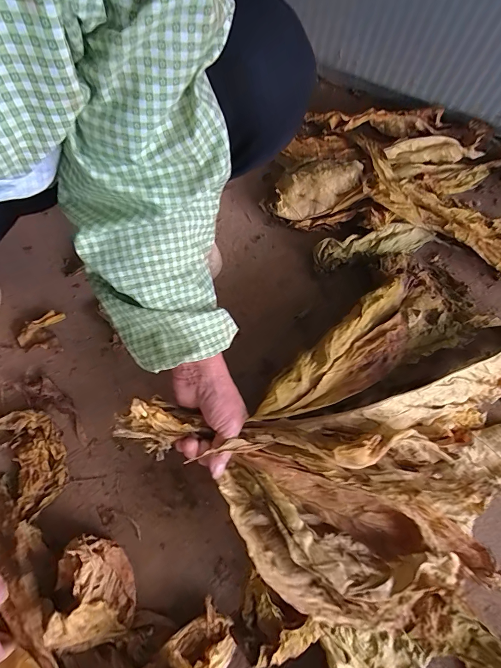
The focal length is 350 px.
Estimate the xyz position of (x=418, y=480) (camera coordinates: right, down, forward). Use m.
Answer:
(0.170, 0.148, 0.351)

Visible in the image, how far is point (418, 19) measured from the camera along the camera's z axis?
606mm

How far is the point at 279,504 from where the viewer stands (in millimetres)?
327

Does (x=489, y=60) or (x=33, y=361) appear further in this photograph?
(x=489, y=60)

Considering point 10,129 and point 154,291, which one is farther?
point 154,291

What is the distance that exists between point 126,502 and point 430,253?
23.76 inches

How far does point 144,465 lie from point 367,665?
0.33m

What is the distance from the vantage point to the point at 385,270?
53.7 cm

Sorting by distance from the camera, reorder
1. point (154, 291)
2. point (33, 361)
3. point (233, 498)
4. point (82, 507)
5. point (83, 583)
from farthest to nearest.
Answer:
point (33, 361), point (82, 507), point (83, 583), point (233, 498), point (154, 291)

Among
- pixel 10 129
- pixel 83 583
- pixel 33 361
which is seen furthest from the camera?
pixel 33 361

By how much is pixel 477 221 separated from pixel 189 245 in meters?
0.50

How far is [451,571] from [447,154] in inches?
25.95

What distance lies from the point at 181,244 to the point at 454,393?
0.37m

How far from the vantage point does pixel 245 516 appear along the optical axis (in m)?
0.33

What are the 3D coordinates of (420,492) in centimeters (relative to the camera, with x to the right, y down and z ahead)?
(16.3, 15.3, 33.2)

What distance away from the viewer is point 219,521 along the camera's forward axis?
1.431 feet

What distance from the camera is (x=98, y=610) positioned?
0.37 meters

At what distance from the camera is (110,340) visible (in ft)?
1.67

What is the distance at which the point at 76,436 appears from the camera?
0.46 m

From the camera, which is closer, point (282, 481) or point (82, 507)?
point (282, 481)

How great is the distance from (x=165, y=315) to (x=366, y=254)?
0.38 m

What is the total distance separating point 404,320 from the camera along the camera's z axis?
469 millimetres

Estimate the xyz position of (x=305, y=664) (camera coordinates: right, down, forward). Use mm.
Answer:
(59, 360, 376)
